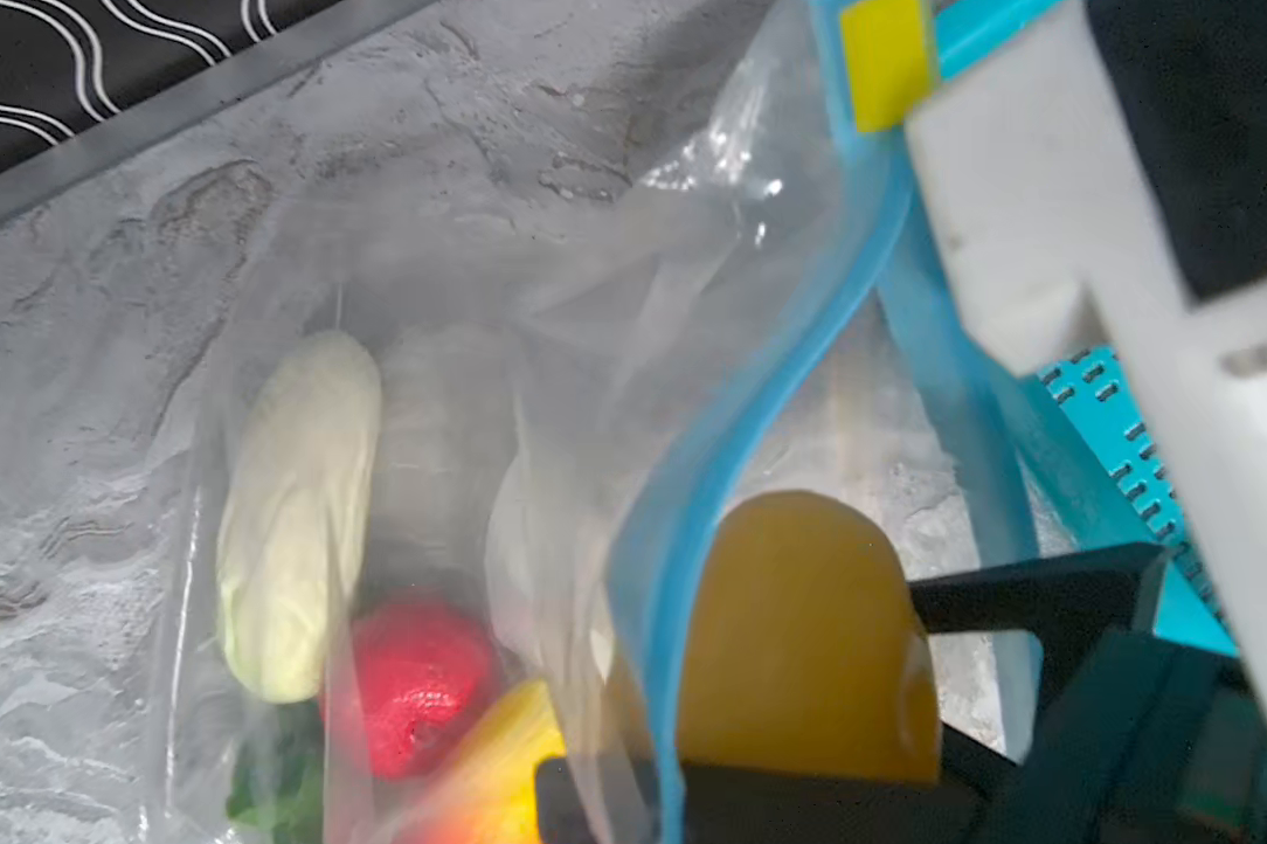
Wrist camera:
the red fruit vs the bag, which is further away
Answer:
bag
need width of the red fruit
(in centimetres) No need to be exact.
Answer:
5
